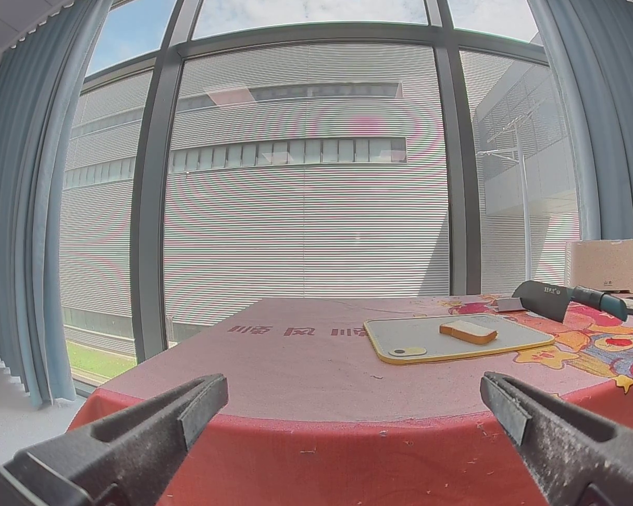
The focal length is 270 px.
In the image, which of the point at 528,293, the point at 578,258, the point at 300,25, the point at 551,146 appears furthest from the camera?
the point at 300,25

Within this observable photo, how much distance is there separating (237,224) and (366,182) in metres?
0.606

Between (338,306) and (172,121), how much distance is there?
1326 millimetres

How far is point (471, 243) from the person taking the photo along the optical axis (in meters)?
0.978

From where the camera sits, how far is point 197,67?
49.74 inches

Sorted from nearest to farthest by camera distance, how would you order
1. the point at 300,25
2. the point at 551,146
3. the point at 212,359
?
1. the point at 212,359
2. the point at 551,146
3. the point at 300,25

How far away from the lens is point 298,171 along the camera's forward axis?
118.4 centimetres

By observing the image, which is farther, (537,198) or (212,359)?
(537,198)

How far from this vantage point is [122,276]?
1291 mm

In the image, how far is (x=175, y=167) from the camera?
4.196 feet

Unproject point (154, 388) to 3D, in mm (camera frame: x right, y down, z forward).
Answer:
(-156, 128, 225)

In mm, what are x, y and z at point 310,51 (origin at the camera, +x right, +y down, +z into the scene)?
(-51, -1000, 1169)

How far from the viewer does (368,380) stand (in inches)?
9.92

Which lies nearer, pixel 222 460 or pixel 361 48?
pixel 222 460

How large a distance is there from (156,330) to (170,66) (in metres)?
1.372

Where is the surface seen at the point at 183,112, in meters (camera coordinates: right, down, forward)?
(-0.714, -0.733, 1.275)

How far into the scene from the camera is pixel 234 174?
1.228 m

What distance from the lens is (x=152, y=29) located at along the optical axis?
49.14 inches

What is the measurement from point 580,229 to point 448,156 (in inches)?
27.86

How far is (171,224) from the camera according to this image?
128.3 cm

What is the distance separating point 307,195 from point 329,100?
465 mm

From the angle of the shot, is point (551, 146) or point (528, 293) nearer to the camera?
point (528, 293)

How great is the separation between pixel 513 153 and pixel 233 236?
1340 millimetres
